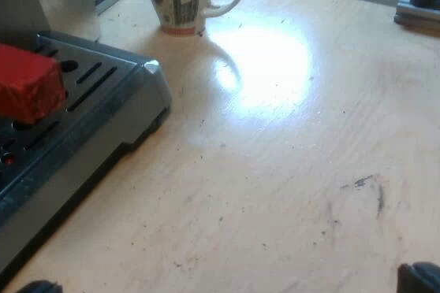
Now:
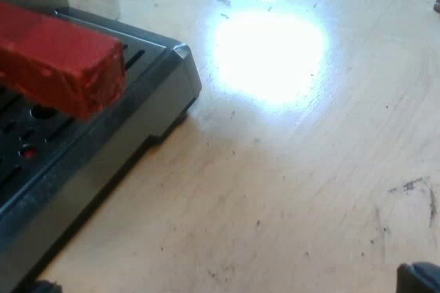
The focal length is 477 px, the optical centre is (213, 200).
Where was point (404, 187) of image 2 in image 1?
[356, 183]
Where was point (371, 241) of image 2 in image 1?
[323, 232]
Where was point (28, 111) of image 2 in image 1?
[10, 124]
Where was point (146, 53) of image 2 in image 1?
[118, 70]
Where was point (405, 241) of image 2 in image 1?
[353, 232]
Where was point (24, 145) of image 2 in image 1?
[5, 153]
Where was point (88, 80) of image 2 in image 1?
[29, 92]
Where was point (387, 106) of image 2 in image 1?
[345, 111]
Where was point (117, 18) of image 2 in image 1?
[97, 39]
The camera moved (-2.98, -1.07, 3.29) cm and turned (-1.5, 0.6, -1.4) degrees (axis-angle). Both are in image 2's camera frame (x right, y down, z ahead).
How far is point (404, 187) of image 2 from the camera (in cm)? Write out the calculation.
Match in image 1: (356, 183)
Lens distortion: small
Without the rotation = (356, 183) rotated by (1.5, -0.6, 1.4) degrees = (351, 174)
Disparity in x = 351 − 404 = -53 px
Pixels from centre = 351 − 213 = 138 px
Depth = (focal length × move right − pixels from centre × move ahead) / disparity = (477 × (-2.98) − 138 × 3.29) / (-53) = (-1421.46 − 454.02) / (-53) = -1875.48 / (-53) = 35.4 cm
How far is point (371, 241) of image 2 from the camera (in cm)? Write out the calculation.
Match in image 1: (323, 232)
Lens distortion: small
Without the rotation = (323, 232) rotated by (1.5, -0.6, 1.4) degrees = (317, 222)
Disparity in x = 317 − 371 = -54 px
Pixels from centre = 317 − 213 = 104 px
Depth = (focal length × move right − pixels from centre × move ahead) / disparity = (477 × (-2.98) − 104 × 3.29) / (-54) = (-1421.46 − 342.16) / (-54) = -1763.62 / (-54) = 32.7 cm
